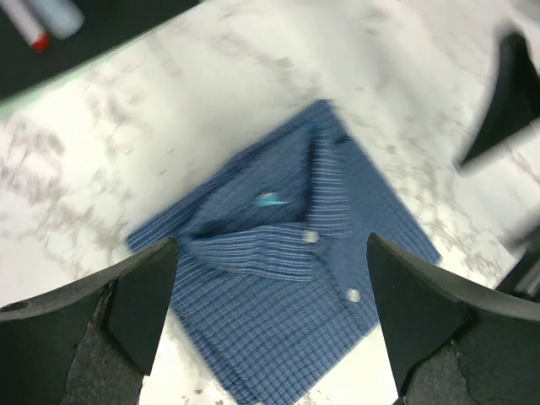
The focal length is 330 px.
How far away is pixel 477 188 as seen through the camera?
0.439 metres

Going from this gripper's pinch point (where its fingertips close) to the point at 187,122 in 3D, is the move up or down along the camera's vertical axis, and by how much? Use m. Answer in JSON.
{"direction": "up", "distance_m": 0.100}

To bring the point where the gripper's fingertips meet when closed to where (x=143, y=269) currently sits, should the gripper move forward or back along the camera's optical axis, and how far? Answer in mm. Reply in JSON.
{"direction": "back", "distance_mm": 39}

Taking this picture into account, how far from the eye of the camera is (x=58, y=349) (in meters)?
0.067

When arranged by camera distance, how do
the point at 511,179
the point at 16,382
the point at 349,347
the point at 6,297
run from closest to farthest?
the point at 16,382 < the point at 6,297 < the point at 349,347 < the point at 511,179

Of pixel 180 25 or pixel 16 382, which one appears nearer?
pixel 16 382

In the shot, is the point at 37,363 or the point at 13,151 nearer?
the point at 37,363

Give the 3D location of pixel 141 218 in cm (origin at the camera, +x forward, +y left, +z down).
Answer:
(31.1, 12.6, 1.3)

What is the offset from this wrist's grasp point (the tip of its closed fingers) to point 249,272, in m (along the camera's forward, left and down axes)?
(0.155, 0.022, 0.044)

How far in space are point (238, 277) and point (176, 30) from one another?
0.256 m

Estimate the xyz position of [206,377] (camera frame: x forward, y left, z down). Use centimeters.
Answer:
(31.7, 6.6, 16.8)

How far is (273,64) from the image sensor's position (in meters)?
0.366

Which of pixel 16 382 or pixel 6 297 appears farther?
pixel 6 297

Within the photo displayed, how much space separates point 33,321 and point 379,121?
400 mm

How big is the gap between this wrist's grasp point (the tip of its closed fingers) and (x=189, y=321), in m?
0.190

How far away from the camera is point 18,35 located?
288 mm

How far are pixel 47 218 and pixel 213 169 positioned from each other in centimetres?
15.4

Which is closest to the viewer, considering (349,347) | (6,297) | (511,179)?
(6,297)

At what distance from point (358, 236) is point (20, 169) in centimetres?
32.1

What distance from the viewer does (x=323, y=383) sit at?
352 millimetres

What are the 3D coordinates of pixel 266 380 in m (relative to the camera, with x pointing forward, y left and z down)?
(0.313, 0.008, 0.169)

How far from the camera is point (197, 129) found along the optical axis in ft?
1.095

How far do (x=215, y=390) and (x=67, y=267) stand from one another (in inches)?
7.08

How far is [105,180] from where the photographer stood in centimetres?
30.5

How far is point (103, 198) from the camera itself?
0.303m

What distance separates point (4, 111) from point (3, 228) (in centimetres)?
10.1

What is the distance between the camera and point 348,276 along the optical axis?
0.336 meters
